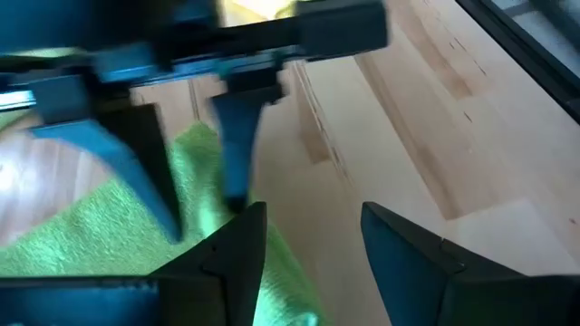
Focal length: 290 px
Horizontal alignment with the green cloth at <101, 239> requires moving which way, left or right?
left
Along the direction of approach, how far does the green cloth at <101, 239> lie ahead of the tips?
5.7 centimeters
